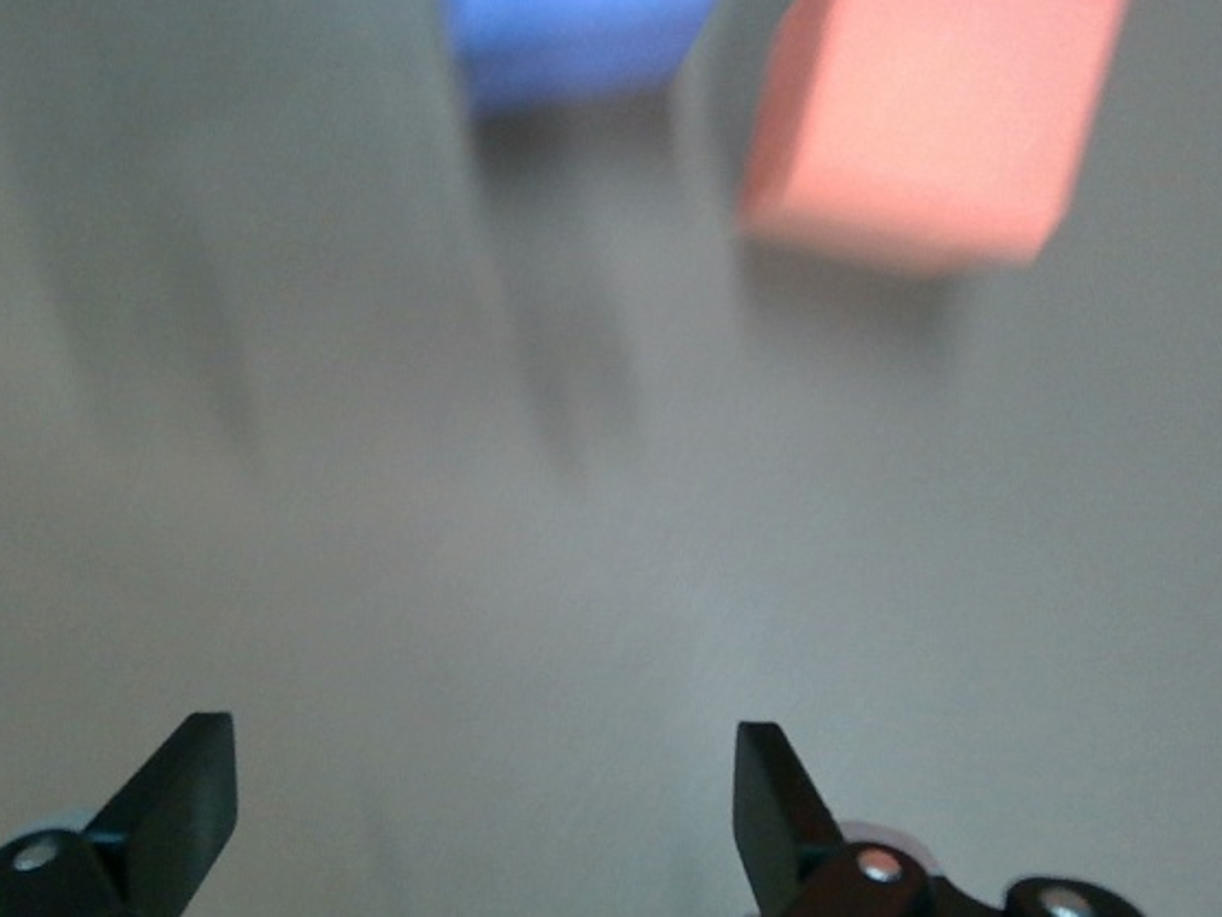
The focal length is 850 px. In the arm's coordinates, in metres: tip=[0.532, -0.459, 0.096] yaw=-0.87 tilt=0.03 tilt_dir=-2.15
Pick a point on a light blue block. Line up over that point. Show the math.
Light blue block: pixel (569, 1)
Going straight down, the gripper lands at: (504, 604)
Error right in the image: about 0.022 m
Error up in the image: about 0.158 m
Image right, in the arm's axes = (cos(yaw), sin(yaw)) = (cos(-0.87), sin(-0.87)) = (0.645, -0.764)
Image up, in the arm's axes = (-sin(yaw), cos(yaw)) = (0.764, 0.645)
Move = error right * image right + error up * image up = 0.022 * (0.645, -0.764) + 0.158 * (0.764, 0.645) = (0.135, 0.085) m
Target = tip + move = (0.532, -0.459) + (0.135, 0.085) = (0.667, -0.374) m
Length of the move = sqrt(0.135^2 + 0.085^2) = 0.160 m
Lined up to begin with (within 0.02 m)? 0.160 >= 0.02, so no
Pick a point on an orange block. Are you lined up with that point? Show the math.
Orange block: pixel (940, 60)
Going straight down, the gripper lands at: (504, 604)
Error right in the image: about 0.105 m
Error up in the image: about 0.143 m
Image right, in the arm's axes = (cos(yaw), sin(yaw)) = (cos(-0.87), sin(-0.87)) = (0.645, -0.764)
Image up, in the arm's axes = (-sin(yaw), cos(yaw)) = (0.764, 0.645)
Move = error right * image right + error up * image up = 0.105 * (0.645, -0.764) + 0.143 * (0.764, 0.645) = (0.177, 0.012) m
Target = tip + move = (0.532, -0.459) + (0.177, 0.012) = (0.709, -0.447) m
Length of the move = sqrt(0.177^2 + 0.012^2) = 0.177 m
Lined up (within 0.02 m)? 0.177 >= 0.02, so no
